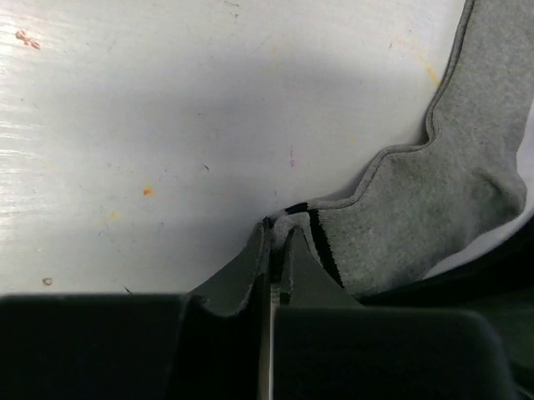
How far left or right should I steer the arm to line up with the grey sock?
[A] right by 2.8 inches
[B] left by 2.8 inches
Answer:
A
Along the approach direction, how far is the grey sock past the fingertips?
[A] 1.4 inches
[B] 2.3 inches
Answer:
A
